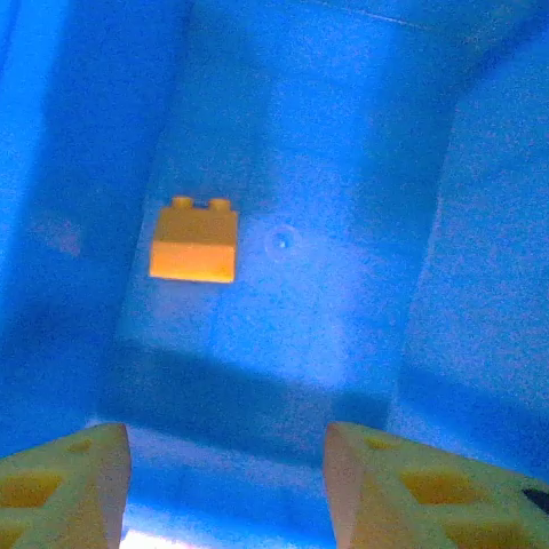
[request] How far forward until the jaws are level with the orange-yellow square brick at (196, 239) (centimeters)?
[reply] 9.1
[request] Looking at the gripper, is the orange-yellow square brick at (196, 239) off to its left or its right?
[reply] left
